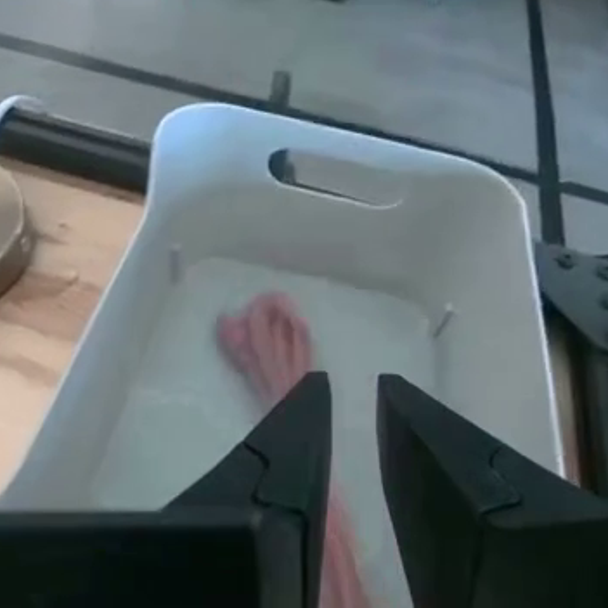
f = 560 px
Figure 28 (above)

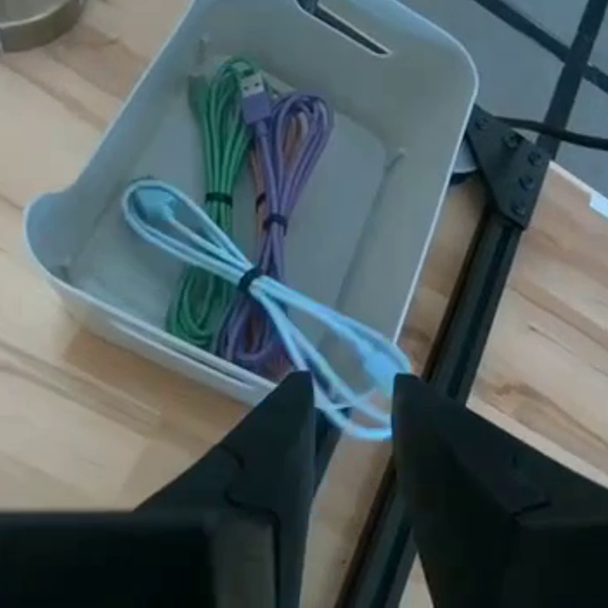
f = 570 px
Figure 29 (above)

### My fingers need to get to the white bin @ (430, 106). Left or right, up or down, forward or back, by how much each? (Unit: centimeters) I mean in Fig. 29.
right: 6, up: 5, forward: 21

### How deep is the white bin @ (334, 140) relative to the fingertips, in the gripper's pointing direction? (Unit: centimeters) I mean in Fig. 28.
13

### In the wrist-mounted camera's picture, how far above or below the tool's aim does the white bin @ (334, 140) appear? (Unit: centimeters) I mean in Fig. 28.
up: 4

